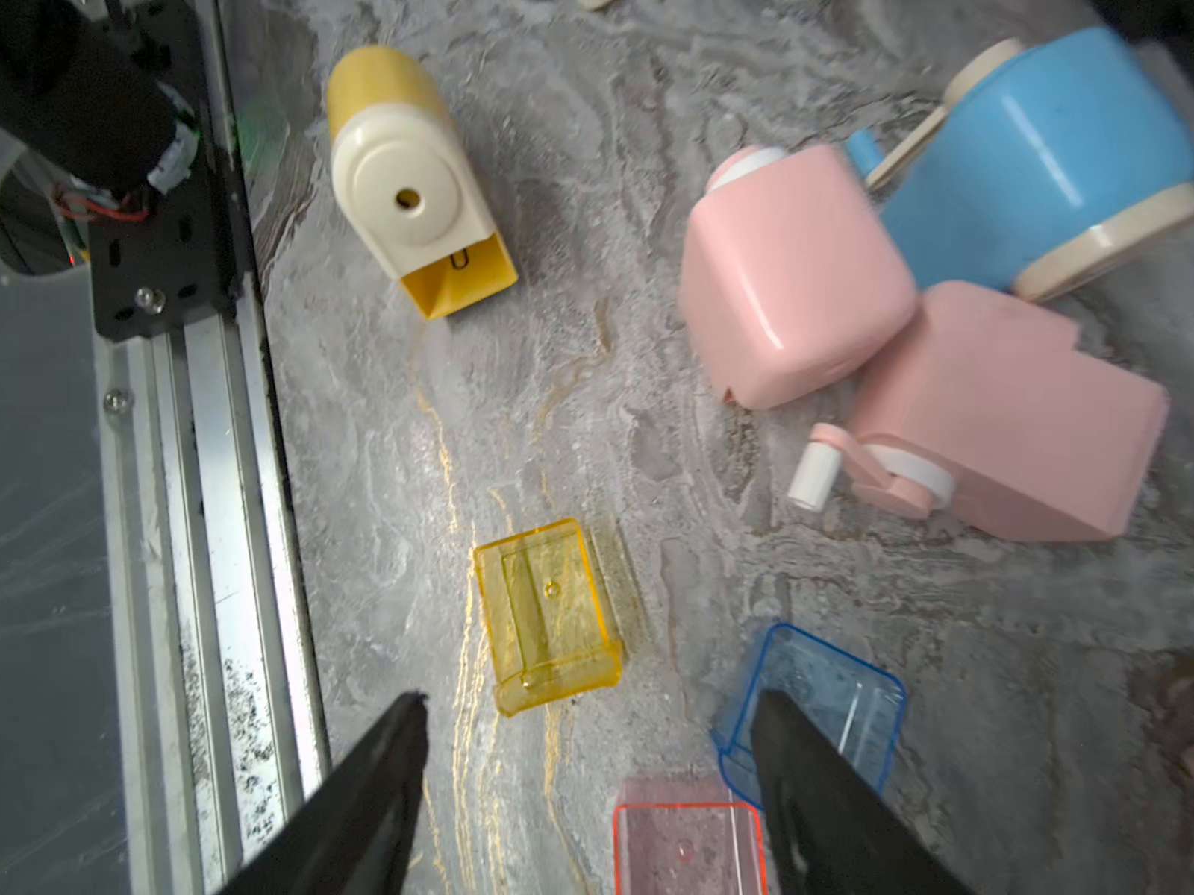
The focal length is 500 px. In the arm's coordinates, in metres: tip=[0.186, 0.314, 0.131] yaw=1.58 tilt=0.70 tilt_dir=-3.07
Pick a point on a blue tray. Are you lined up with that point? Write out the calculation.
Blue tray: at (823, 699)
Spot straight below the gripper: (611, 641)
Gap right in the image ≈ 0.085 m
Gap up in the image ≈ -0.019 m
Image right, in the arm's axes = (cos(yaw), sin(yaw)) = (cos(1.58), sin(1.58)) = (-0.009, 1.000)
Image up, in the arm's axes = (-sin(yaw), cos(yaw)) = (-1.000, -0.009)
Move = gap right × image right + gap up × image up = 0.085 × (-0.009, 1.000) + (-0.019) × (-1.000, -0.009) = (0.018, 0.085) m
Target = tip + move = (0.186, 0.314) + (0.018, 0.085) = (0.204, 0.399) m
Length of the move = √(0.018² + 0.085²) = 0.087 m
Lined up (within 0.02 m)? 0.087 ≥ 0.02, so no
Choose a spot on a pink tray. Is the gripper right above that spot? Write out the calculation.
Pink tray: at (689, 848)
Spot straight below the gripper: (611, 641)
Gap right in the image ≈ 0.030 m
Gap up in the image ≈ -0.070 m
Image right, in the arm's axes = (cos(yaw), sin(yaw)) = (cos(1.58), sin(1.58)) = (-0.009, 1.000)
Image up, in the arm's axes = (-sin(yaw), cos(yaw)) = (-1.000, -0.009)
Move = gap right × image right + gap up × image up = 0.030 × (-0.009, 1.000) + (-0.070) × (-1.000, -0.009) = (0.070, 0.031) m
Target = tip + move = (0.186, 0.314) + (0.070, 0.031) = (0.256, 0.345) m
Length of the move = √(0.070² + 0.031²) = 0.077 m
Lined up (within 0.02 m)? 0.077 ≥ 0.02, so no
